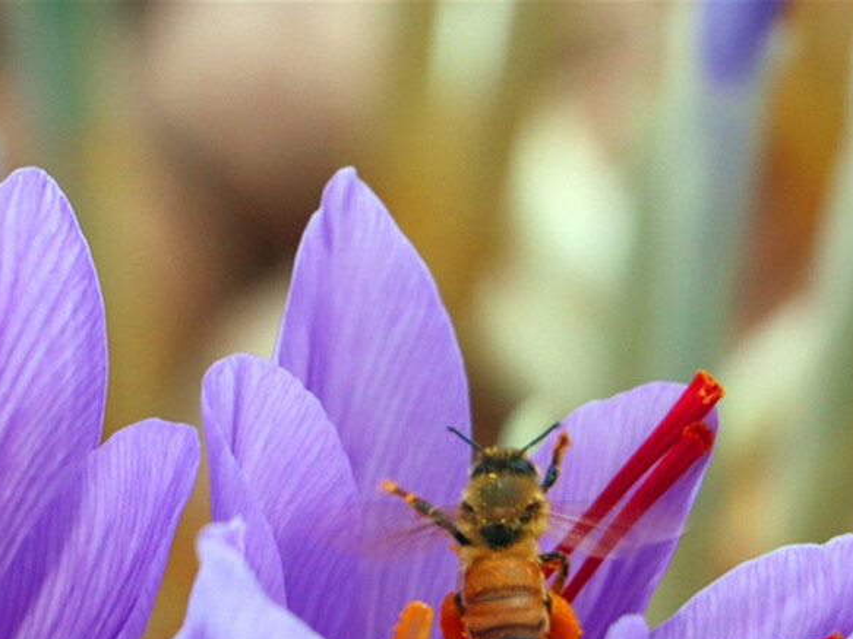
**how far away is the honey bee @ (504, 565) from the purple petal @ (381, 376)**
About 0.5 inches.

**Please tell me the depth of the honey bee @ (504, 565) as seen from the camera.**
The honey bee @ (504, 565) sits about 5.4 inches away.

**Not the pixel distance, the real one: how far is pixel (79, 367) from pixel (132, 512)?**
Somewhere around 0.3 inches.

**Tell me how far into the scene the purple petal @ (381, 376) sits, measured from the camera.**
5.6 inches or so.

